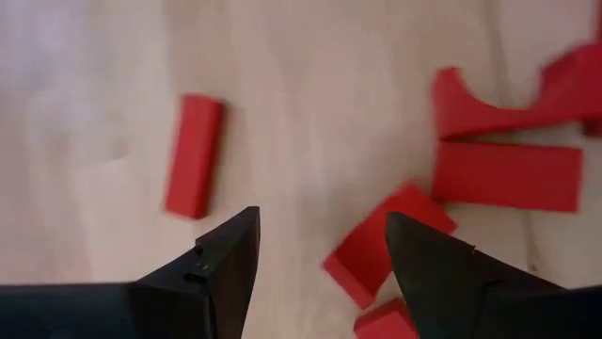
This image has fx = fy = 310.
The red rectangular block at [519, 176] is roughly 3 cm across.
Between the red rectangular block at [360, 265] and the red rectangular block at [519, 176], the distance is 8 cm.
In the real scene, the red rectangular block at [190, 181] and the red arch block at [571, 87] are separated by 19 cm, point to point.
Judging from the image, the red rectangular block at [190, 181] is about 7 cm long.
